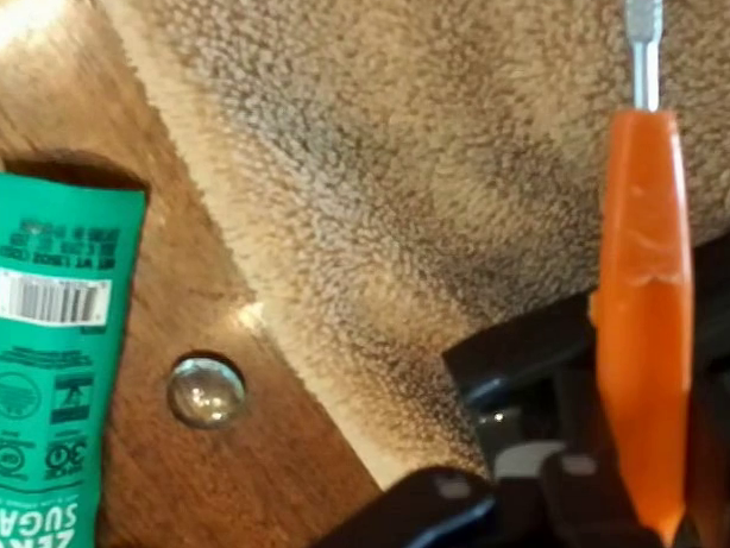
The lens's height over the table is 0.198 meters.
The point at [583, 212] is 0.017 meters above the table.
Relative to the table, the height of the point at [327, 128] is 0.018 meters.
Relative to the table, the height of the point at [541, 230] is 0.016 meters.
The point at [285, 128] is 0.020 meters above the table.
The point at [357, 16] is 0.016 meters above the table.
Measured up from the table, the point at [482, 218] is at 0.016 meters.
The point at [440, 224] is 0.016 meters above the table.
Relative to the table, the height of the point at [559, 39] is 0.016 meters.
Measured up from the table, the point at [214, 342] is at 0.000 meters.
